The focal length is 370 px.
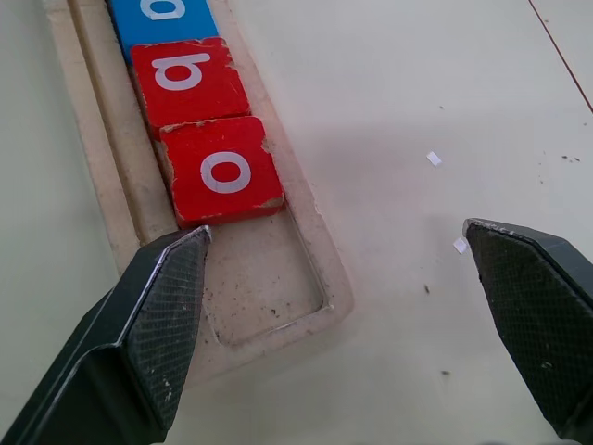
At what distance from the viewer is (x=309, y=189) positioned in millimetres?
128

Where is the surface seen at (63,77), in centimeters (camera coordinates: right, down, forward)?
(-8.4, -5.3, 13.3)

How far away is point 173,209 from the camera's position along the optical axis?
11.5 cm

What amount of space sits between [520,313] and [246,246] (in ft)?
0.249

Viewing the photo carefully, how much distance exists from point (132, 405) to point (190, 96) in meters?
0.092

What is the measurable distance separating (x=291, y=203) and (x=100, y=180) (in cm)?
6.1

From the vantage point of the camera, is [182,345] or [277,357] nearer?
[182,345]

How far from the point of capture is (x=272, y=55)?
157 millimetres

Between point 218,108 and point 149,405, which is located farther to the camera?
point 218,108

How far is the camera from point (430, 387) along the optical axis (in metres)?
0.119

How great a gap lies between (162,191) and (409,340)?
0.313ft

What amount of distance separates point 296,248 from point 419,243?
5.0cm

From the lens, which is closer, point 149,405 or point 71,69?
point 149,405

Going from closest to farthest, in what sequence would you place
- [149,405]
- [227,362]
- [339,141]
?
[149,405]
[227,362]
[339,141]

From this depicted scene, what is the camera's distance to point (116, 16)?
4.95 inches

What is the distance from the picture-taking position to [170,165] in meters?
0.110

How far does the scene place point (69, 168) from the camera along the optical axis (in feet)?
0.396

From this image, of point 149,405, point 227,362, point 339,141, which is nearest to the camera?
point 149,405

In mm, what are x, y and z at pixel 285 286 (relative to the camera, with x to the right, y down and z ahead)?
(-2, 20, 115)

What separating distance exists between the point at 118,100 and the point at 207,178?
0.150ft

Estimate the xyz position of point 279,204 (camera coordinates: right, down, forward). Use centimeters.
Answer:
(-0.4, -0.5, 11.5)

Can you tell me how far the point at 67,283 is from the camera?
0.109m

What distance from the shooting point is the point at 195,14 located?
132 millimetres
